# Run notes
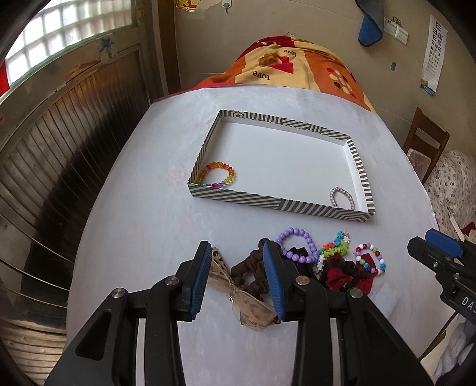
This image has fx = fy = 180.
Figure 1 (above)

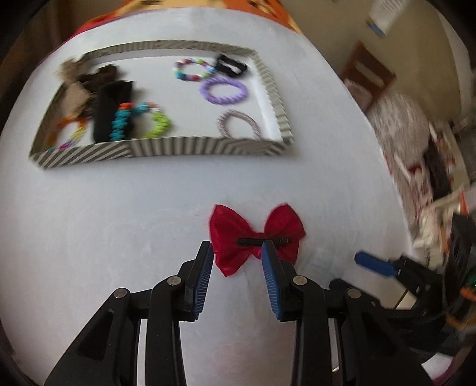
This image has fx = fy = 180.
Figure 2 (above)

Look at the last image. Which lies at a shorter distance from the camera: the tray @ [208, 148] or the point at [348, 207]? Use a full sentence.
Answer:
Weighing the tray @ [208, 148] against the point at [348, 207] for camera distance, the nearer is the tray @ [208, 148].
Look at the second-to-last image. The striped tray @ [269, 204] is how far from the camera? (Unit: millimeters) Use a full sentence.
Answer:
The z-distance from the camera to the striped tray @ [269, 204] is 285 mm.
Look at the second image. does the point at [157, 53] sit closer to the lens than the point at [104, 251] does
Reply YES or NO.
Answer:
NO
